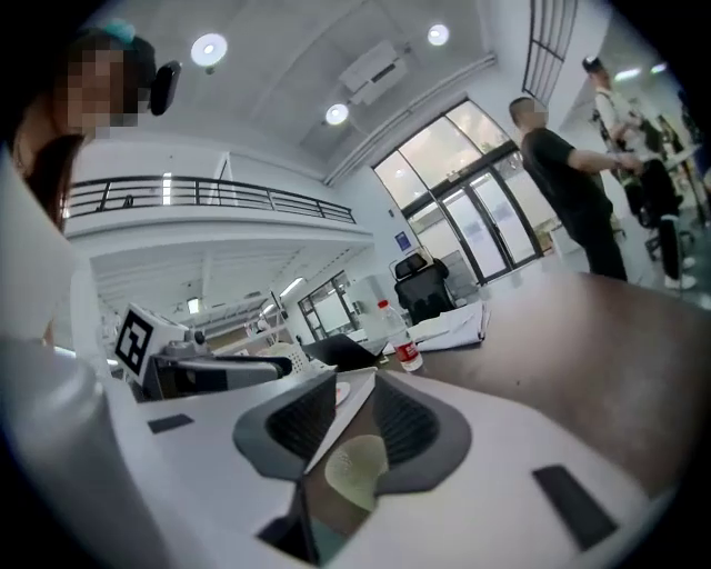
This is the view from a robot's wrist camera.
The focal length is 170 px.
Prompt: How far back from the lens is the spot at <426, 283>?
Response: 1.56 metres.

Prompt: depth from camera for the spot at <233, 217>
Response: 1.77 metres.

Prompt: Which one is more in the foreground, the spot at <483, 366> or the spot at <381, 218>?
Response: The spot at <483, 366>.

